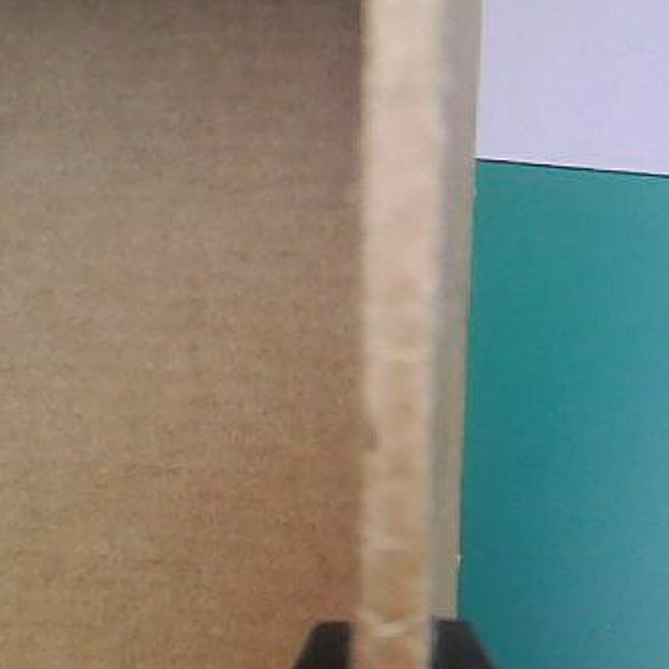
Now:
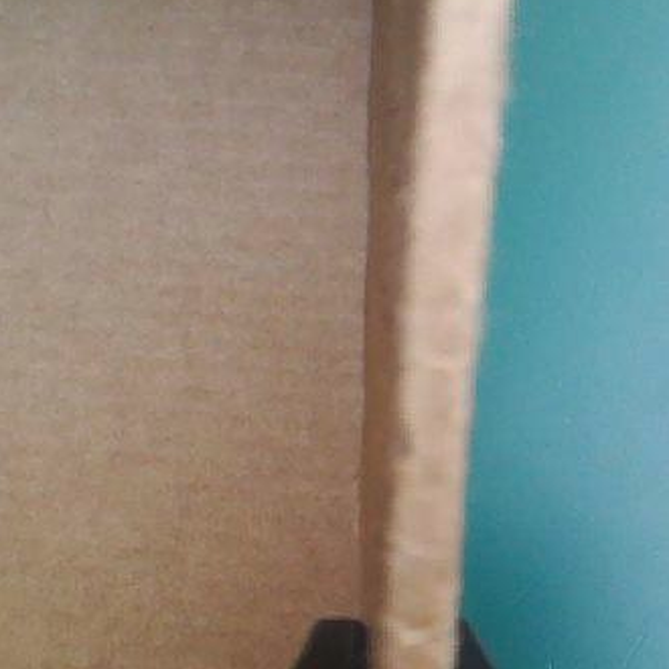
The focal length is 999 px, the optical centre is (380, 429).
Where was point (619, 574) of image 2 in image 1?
out of view
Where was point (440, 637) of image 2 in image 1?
moved
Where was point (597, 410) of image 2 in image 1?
[624, 612]
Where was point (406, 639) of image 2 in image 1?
moved
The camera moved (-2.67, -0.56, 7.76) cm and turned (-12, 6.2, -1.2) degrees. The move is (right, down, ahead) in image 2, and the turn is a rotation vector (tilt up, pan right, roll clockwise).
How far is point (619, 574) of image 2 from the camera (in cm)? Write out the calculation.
In image 1: out of view, so can't triangulate
Estimated depth ≈ 37.9 cm
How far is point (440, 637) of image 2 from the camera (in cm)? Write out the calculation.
In image 1: it moved, so can't triangulate
Estimated depth ≈ 8.1 cm
